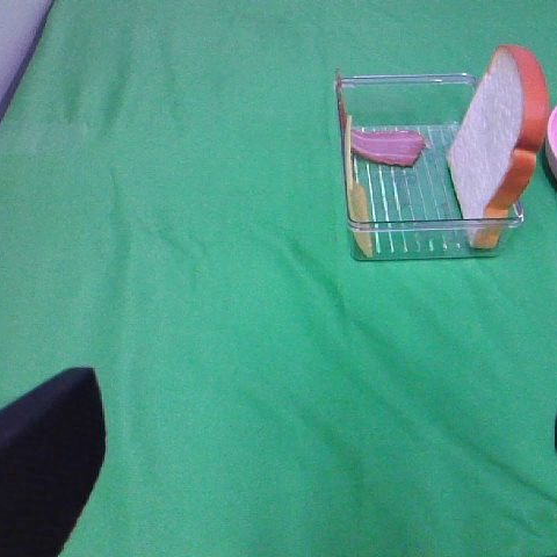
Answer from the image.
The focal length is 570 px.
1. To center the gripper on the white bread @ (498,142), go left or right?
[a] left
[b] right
[b]
